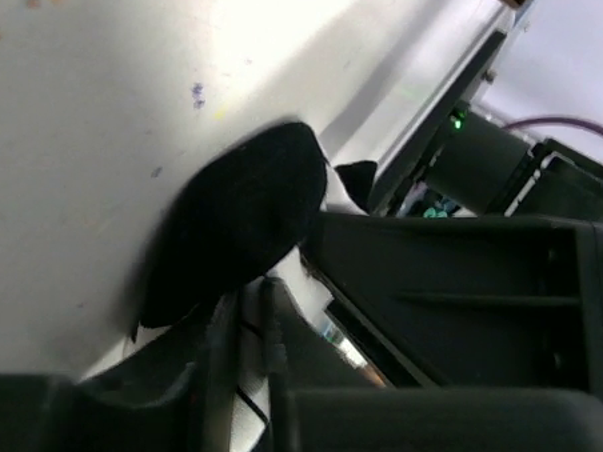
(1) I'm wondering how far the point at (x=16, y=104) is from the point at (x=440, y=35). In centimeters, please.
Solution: 23.0
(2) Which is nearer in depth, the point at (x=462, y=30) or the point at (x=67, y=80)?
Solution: point at (x=67, y=80)
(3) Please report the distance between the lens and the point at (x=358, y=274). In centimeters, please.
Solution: 15.3
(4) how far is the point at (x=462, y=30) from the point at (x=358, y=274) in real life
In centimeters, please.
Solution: 20.4
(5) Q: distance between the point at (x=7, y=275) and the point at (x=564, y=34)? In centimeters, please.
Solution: 65.5
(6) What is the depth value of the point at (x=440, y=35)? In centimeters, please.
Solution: 25.2
